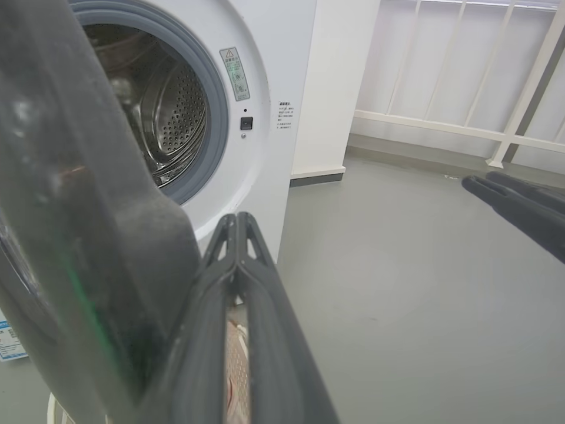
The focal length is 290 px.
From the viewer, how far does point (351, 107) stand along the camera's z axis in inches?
52.10

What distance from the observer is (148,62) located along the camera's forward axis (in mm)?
692

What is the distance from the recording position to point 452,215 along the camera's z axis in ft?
4.314

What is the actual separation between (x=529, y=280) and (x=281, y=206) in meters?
0.910

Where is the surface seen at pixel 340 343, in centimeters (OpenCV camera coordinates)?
(13.5, 31.2, 72.0)

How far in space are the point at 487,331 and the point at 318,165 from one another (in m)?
0.850

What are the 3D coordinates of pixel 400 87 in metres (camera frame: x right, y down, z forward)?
(0.675, -0.720, 1.736)

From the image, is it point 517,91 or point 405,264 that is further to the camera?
point 517,91

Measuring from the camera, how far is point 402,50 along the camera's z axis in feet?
5.354

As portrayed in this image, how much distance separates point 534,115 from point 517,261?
0.881 metres

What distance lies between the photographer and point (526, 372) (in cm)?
71.9

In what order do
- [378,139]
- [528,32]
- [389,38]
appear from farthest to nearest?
[378,139], [389,38], [528,32]

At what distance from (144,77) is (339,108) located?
2.775ft

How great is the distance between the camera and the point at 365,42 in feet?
3.911

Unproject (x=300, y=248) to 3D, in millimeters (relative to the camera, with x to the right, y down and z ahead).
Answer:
(57, 123, 1005)

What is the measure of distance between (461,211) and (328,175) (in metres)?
0.591

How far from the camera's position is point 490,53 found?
1.463m

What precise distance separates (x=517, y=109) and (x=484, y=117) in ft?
0.456

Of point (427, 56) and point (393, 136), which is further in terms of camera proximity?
point (393, 136)

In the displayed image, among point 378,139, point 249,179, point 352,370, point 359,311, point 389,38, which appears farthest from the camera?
point 378,139

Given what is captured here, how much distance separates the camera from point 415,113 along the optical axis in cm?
177.4

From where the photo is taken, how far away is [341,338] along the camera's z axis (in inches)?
28.79

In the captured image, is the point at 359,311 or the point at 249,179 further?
the point at 359,311
